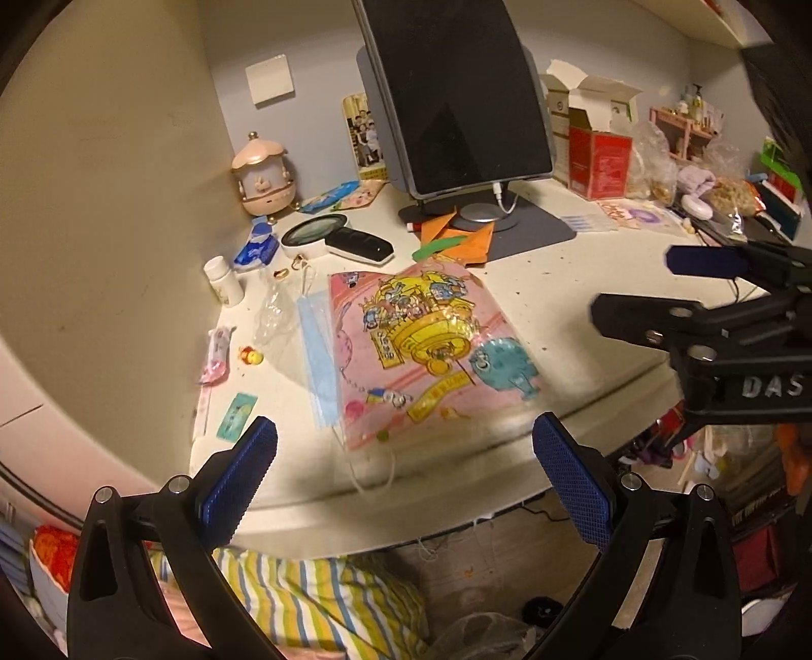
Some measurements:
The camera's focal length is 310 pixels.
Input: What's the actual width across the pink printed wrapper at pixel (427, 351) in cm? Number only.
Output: 15
